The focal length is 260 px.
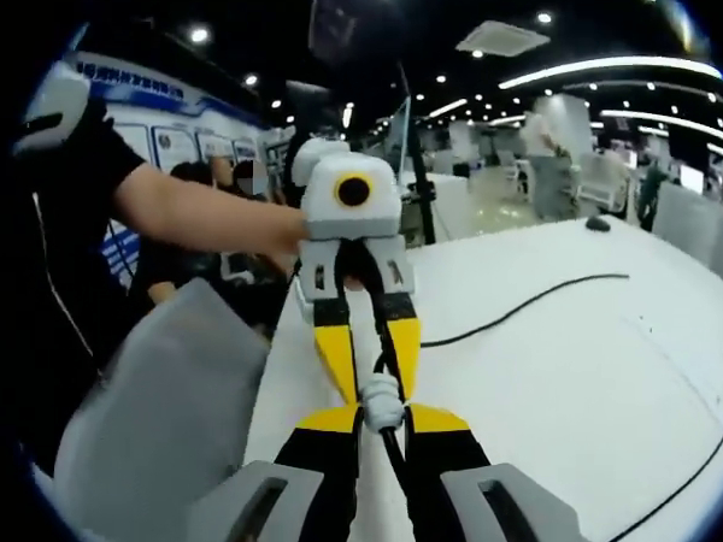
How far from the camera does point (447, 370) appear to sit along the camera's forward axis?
285 mm

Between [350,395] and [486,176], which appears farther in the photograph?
[486,176]

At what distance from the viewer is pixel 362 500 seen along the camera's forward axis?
0.156 metres

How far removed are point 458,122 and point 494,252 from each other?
18.081ft

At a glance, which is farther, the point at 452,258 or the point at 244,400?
the point at 452,258

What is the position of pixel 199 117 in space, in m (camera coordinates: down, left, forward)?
(-1.719, 1.810, 2.021)

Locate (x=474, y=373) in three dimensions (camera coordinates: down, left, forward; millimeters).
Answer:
(124, -136, 269)

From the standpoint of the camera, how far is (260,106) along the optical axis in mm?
3229

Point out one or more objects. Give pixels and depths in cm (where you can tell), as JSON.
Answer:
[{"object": "gland", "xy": [383, 405], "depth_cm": 10.4}, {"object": "cable", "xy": [399, 459]}]

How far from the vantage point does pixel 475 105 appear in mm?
4345

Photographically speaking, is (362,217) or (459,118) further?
(459,118)

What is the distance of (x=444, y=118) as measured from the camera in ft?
15.175

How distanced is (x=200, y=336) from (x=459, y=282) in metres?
0.450

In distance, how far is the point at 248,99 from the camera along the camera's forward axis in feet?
9.520

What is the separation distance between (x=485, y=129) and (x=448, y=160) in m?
2.762

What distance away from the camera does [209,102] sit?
6.953 ft

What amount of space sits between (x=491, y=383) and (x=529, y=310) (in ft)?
0.555

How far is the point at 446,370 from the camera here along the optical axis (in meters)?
0.285
